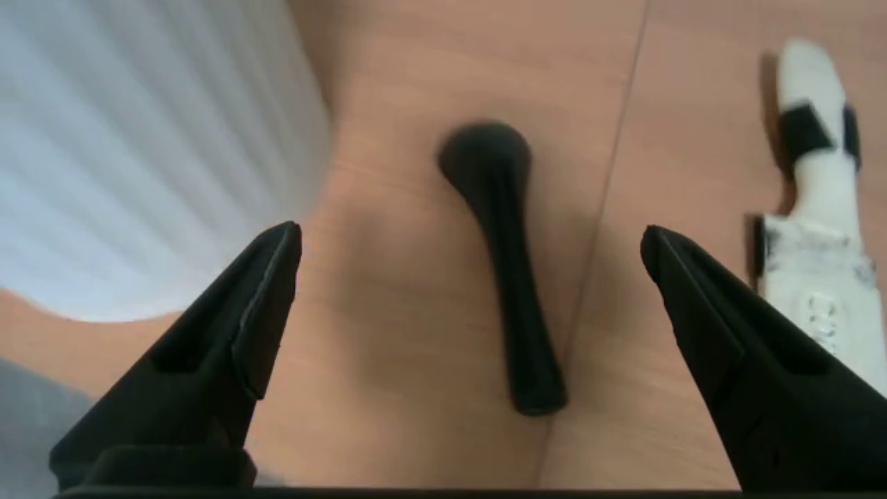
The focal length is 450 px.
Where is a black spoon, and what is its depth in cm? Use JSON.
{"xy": [502, 264], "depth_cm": 19.4}
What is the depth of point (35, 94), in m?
0.12
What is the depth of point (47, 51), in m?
0.12
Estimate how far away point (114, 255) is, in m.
0.17
